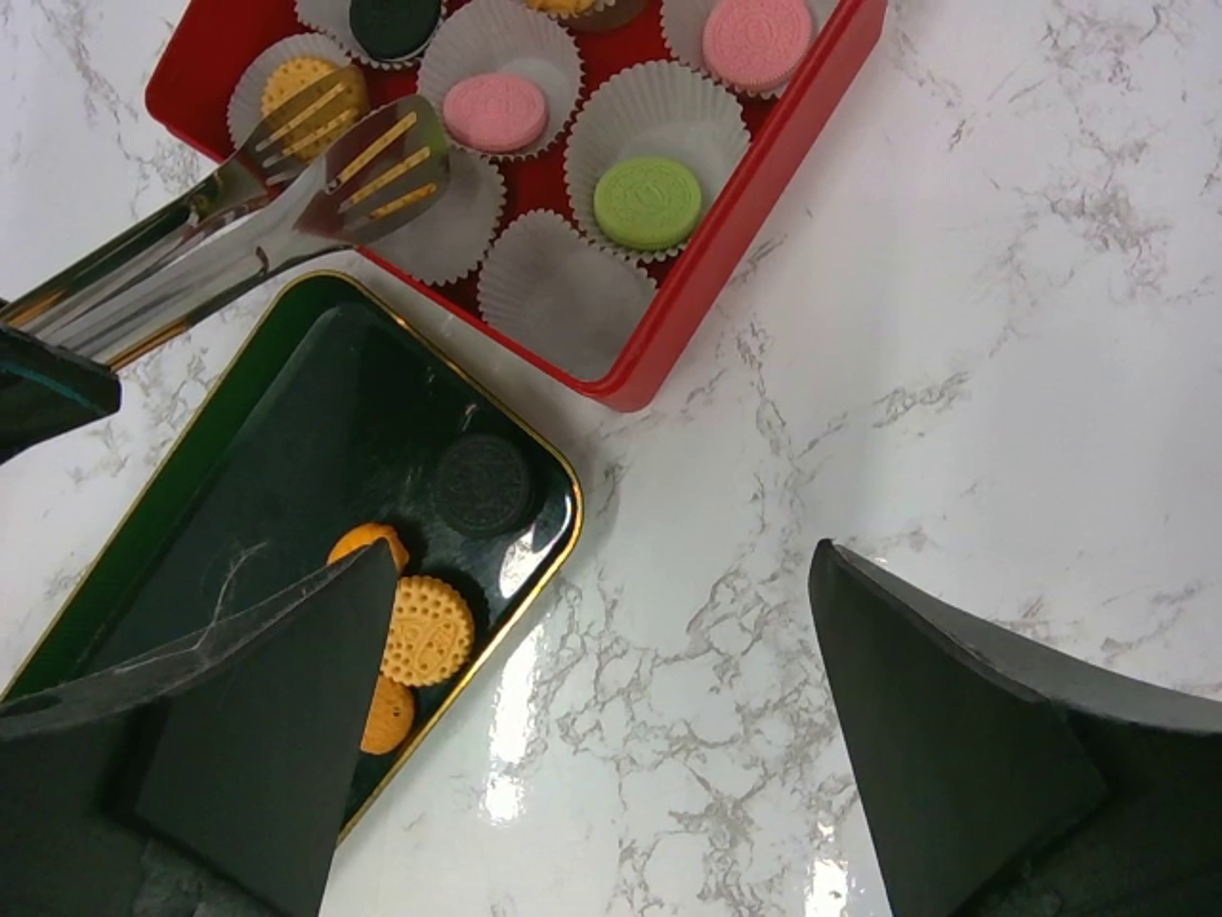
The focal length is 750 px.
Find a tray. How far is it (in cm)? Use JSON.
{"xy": [319, 434], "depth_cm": 35.6}
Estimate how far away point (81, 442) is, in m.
0.394
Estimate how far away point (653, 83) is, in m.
0.298
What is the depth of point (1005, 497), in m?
0.285
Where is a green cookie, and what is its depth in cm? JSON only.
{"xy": [646, 199], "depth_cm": 30.3}
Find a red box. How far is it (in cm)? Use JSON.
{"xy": [218, 39], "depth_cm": 32.7}
